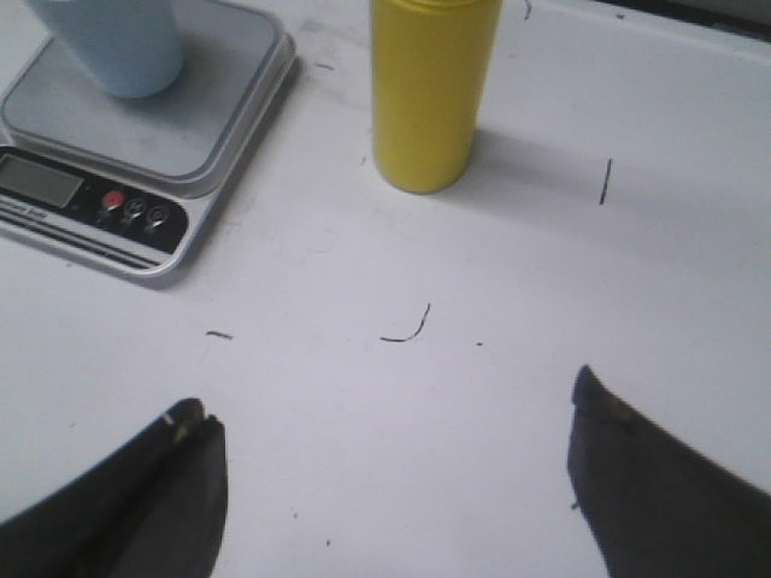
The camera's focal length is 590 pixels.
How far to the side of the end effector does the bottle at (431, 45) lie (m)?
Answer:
0.018 to the right
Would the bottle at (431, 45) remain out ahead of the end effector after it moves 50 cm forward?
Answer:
No.
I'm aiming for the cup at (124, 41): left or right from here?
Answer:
left
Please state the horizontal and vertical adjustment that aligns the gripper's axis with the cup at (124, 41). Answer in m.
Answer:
0.139 to the left, 0.075 up
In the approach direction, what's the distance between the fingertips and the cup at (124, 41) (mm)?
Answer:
236
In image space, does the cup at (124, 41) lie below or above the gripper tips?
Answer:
Above.
